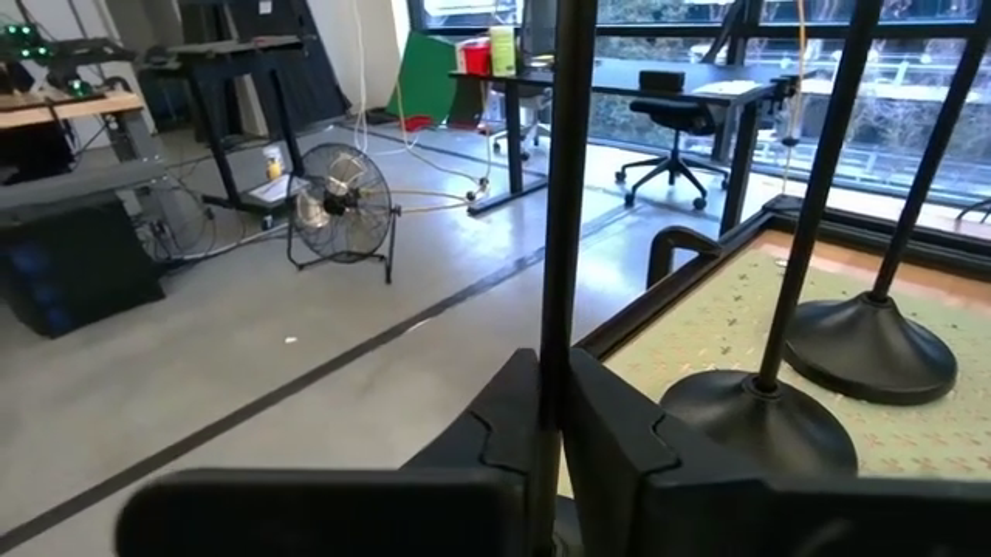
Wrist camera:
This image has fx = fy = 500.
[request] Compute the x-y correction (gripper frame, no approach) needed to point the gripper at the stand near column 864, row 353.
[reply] 14.4cm to the right, 4.4cm down
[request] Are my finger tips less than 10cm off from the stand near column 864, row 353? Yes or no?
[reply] no
